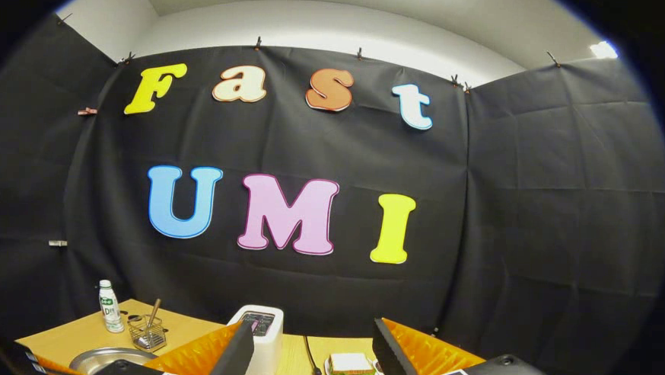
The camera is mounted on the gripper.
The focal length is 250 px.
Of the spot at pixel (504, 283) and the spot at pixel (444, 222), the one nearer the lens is the spot at pixel (504, 283).
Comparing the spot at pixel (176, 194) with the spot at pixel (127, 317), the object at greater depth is the spot at pixel (176, 194).
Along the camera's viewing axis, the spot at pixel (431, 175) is 1063 millimetres out.
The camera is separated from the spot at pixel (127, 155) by 790 millimetres.
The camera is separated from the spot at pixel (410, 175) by 1045 millimetres.
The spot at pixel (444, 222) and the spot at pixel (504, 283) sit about 423 millimetres from each other.
